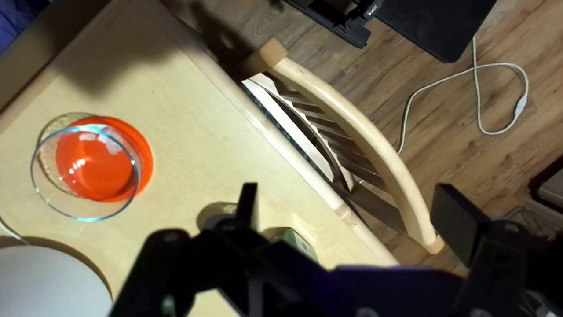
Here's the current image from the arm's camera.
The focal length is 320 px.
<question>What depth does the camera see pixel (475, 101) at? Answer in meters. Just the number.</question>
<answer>1.469</answer>
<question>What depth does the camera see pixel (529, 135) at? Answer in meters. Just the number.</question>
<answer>1.562</answer>
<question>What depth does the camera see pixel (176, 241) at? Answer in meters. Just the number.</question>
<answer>0.105</answer>
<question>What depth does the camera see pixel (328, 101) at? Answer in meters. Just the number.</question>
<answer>0.473</answer>
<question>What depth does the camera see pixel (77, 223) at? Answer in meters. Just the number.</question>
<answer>0.586</answer>
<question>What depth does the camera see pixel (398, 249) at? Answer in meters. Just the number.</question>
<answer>1.665</answer>
